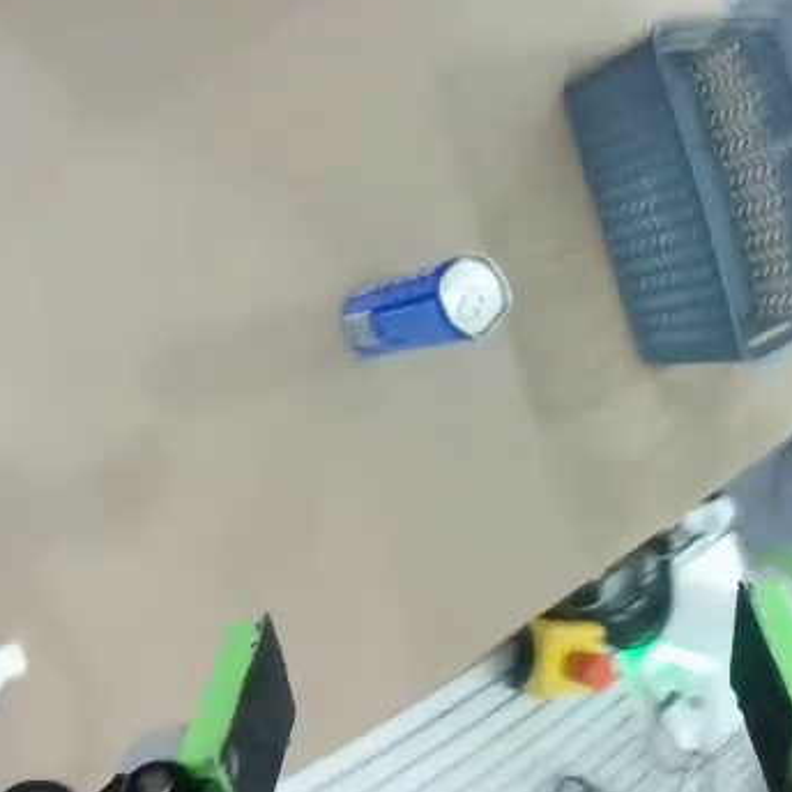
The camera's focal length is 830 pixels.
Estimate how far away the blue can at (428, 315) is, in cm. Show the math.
Actual span ≈ 4.8 cm
Edges: (414, 271), (438, 343)
Span in pixels = √((438 - 414)² + (343 - 271)²) = 76 px
Depth = focal length · actual span / span in pixels = 830 · 4.8 / 76 = 52.4 cm
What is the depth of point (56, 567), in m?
0.461
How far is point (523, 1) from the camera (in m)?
0.715
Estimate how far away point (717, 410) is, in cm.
85.0
